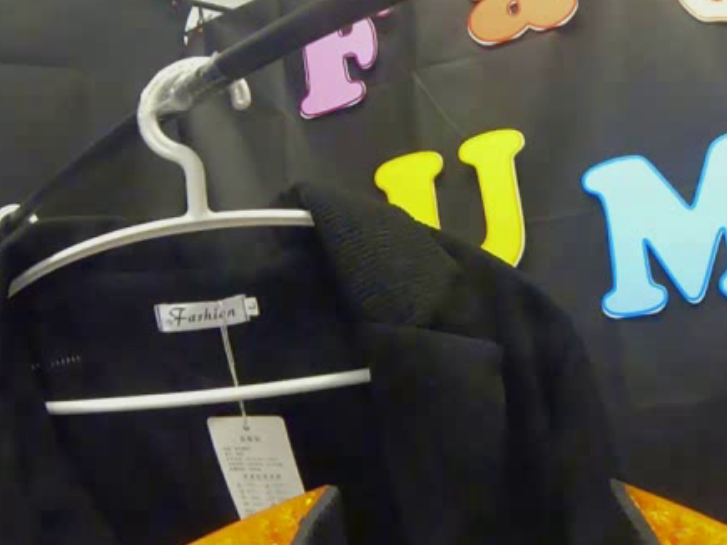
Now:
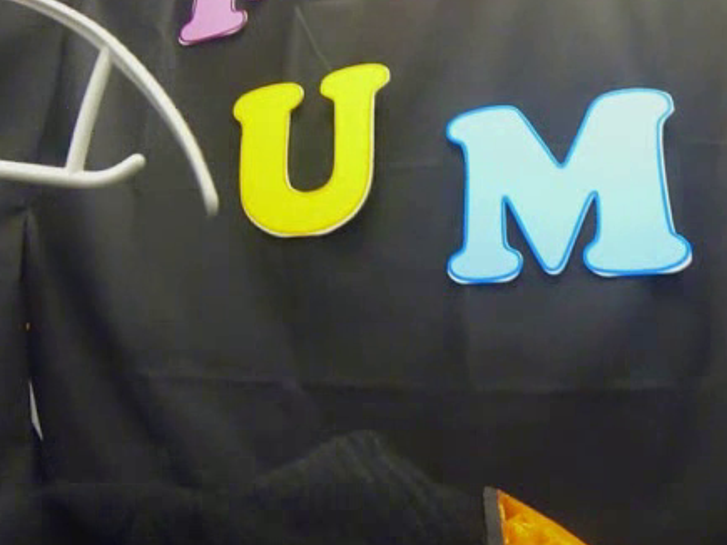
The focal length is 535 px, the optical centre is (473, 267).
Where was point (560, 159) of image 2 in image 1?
[689, 201]
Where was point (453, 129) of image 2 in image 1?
[589, 181]
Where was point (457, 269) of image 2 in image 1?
[610, 307]
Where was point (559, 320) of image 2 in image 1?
[702, 340]
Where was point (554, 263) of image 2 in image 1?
[694, 293]
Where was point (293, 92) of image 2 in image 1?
[432, 160]
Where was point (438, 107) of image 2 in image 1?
[571, 161]
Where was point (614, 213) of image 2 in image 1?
out of view
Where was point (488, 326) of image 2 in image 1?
[642, 352]
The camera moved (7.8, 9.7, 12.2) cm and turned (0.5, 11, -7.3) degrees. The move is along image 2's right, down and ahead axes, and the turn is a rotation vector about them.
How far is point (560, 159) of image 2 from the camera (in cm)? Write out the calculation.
Same point in image 1: (689, 201)
Lens distortion: too large to triangulate
Depth by eye: about 77.1 cm
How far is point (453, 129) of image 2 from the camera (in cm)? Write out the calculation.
Same point in image 1: (589, 181)
Lens distortion: too large to triangulate
Depth by eye: about 79.8 cm
